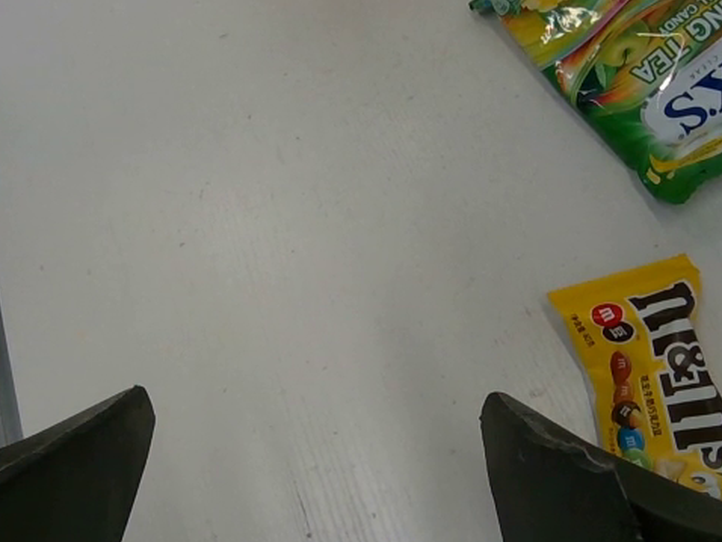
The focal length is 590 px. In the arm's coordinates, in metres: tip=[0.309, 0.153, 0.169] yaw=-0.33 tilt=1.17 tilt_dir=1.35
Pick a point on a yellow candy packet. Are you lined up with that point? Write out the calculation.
Yellow candy packet: at (663, 418)
Where the gripper would land if lowered straight down: (403, 454)
Error right in the picture ~ 0.114 m
Error up in the picture ~ 0.012 m
Picture right, in the arm's axes = (cos(yaw), sin(yaw)) = (cos(-0.33), sin(-0.33)) = (0.946, -0.324)
Picture up, in the arm's axes = (-sin(yaw), cos(yaw)) = (0.324, 0.946)
Move = error right * picture right + error up * picture up = 0.114 * (0.946, -0.324) + 0.012 * (0.324, 0.946) = (0.112, -0.026) m
Target = tip + move = (0.309, 0.153) + (0.112, -0.026) = (0.421, 0.127) m
Distance to move = sqrt(0.112**2 + (-0.026)**2) = 0.115 m
Lined up (within 0.02 m)? 0.115 >= 0.02, so no
